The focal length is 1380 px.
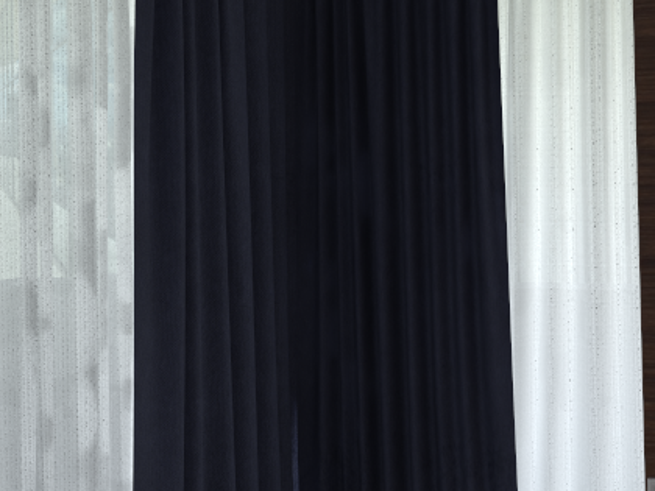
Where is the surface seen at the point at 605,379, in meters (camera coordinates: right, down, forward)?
(0.80, 0.38, 4.14)

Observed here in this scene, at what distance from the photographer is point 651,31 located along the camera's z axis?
2.59 meters

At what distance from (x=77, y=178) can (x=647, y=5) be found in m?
1.23

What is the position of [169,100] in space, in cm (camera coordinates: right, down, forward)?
(-39, -36, 338)

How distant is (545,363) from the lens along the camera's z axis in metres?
4.20

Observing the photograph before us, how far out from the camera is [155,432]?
3.37m

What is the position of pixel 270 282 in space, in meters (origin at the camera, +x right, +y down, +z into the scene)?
(-0.17, 0.11, 4.01)

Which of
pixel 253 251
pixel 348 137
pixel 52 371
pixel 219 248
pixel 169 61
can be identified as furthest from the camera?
pixel 348 137

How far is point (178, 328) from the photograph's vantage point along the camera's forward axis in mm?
3406

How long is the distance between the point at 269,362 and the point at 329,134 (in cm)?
76

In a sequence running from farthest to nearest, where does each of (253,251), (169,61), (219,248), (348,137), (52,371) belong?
1. (348,137)
2. (253,251)
3. (219,248)
4. (169,61)
5. (52,371)

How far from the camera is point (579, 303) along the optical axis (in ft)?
13.7

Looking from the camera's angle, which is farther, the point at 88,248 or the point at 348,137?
the point at 348,137

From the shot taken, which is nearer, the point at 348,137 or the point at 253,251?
the point at 253,251

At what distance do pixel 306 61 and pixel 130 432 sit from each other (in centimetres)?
150

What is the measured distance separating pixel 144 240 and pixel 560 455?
160 cm

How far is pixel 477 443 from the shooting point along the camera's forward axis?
421 centimetres

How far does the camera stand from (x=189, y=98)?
3509 millimetres

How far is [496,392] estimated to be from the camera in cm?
415

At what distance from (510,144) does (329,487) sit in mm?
1191

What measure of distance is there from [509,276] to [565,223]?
9.2 inches

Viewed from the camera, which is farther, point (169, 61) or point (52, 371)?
point (169, 61)

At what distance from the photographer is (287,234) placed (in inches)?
170
